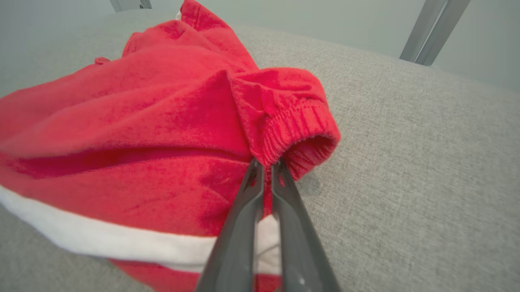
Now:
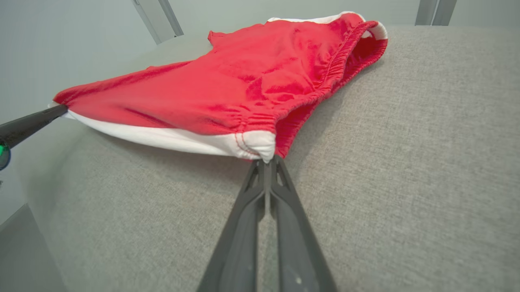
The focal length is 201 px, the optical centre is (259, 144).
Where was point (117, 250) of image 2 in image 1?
out of view
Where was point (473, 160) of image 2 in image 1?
out of view
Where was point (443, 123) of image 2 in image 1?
[454, 259]
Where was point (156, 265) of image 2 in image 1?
out of view
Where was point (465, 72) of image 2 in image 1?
[480, 163]
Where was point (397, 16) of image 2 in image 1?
[386, 40]
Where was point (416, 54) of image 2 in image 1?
[420, 117]
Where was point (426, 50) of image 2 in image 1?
[431, 112]
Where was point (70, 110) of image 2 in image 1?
out of view
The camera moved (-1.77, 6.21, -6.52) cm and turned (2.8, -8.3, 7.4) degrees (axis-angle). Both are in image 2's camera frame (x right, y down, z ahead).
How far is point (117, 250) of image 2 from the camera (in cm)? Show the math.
Match in image 1: out of view, so can't triangulate
Depth by eye ≈ 15.3 cm
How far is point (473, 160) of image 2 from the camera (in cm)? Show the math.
Match in image 1: out of view, so can't triangulate
Depth by eye ≈ 11.9 cm
